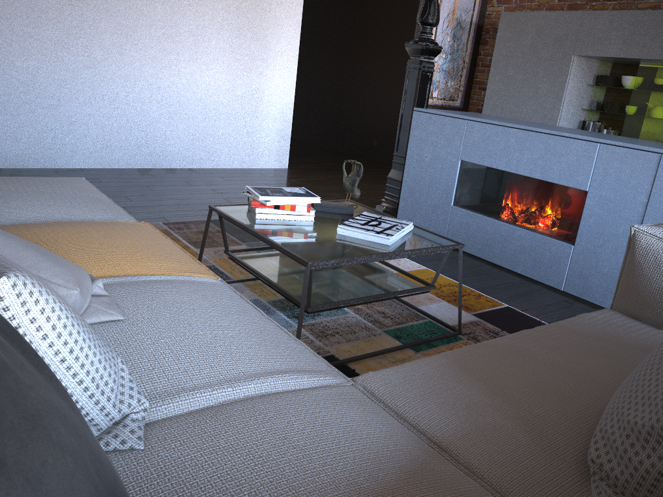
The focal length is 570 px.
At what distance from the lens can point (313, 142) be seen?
8.20m

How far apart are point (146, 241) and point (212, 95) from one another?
3.67 m

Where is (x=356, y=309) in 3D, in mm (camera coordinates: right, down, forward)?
(111, 257, 2565)

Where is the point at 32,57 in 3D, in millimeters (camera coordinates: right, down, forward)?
(-2271, -1479, 4354)

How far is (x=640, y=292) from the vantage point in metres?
1.80

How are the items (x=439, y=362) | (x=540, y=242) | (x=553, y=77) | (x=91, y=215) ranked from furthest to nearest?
(x=553, y=77) > (x=540, y=242) > (x=91, y=215) > (x=439, y=362)

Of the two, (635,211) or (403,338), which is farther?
(635,211)

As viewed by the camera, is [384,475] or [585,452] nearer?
[384,475]

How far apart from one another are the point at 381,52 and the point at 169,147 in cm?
304

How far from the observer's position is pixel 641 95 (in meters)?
5.24

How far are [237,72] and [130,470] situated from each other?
4.96 m

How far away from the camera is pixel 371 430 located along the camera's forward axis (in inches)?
41.3

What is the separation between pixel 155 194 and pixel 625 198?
3.08m

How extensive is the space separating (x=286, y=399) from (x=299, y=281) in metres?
1.20

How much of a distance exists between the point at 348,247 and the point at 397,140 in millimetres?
2434

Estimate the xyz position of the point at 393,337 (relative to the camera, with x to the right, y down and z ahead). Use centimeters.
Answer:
(25, 35, 233)

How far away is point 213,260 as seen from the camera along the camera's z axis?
2.97 meters

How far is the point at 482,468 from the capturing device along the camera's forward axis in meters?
1.02

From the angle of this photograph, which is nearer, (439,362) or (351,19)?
(439,362)

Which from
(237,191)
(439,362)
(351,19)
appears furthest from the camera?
(351,19)

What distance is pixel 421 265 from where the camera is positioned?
3340mm

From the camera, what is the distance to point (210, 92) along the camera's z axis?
5255 mm

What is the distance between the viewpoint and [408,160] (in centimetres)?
400
